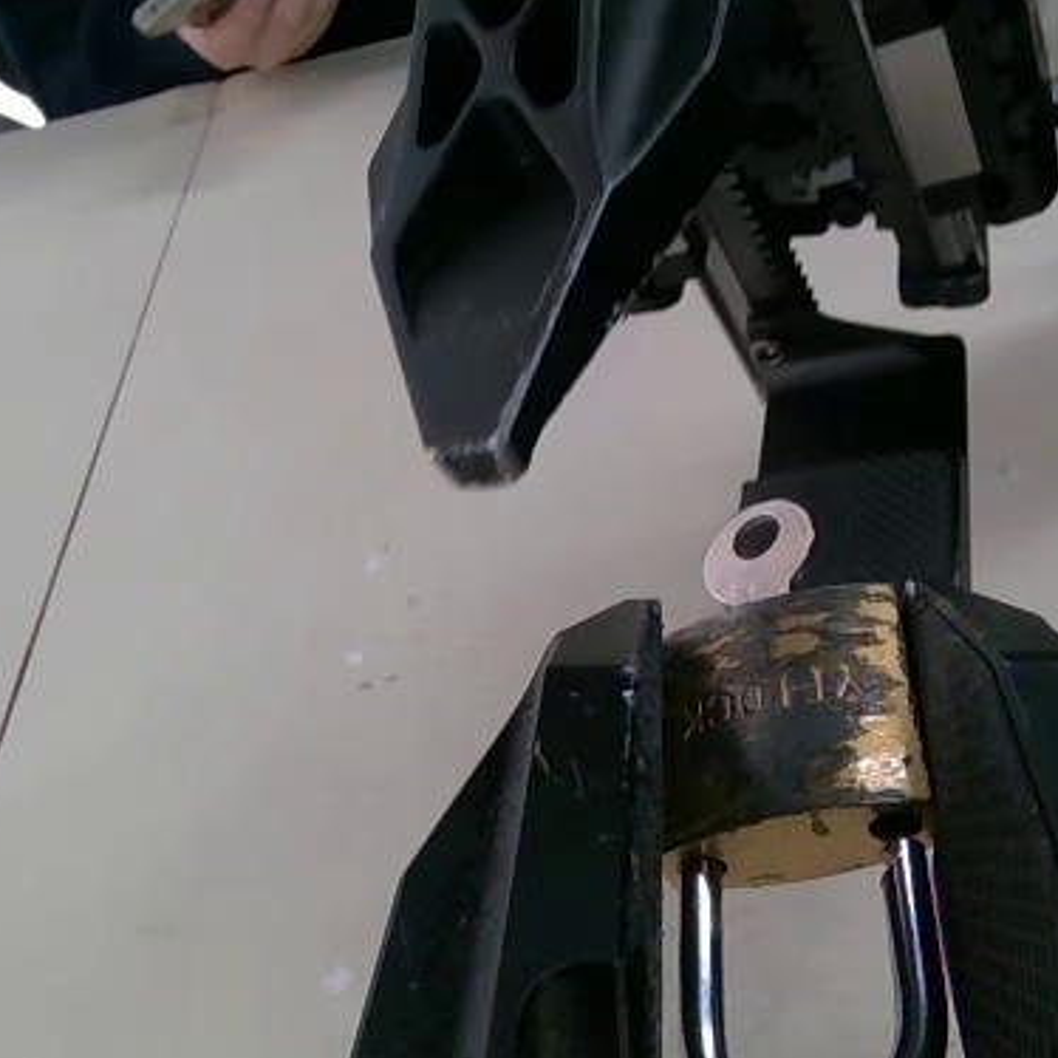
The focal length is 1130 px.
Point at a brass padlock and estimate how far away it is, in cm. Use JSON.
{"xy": [796, 756], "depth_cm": 8.7}
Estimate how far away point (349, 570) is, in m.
0.320
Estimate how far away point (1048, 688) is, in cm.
7.4
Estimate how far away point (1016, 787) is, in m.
0.070
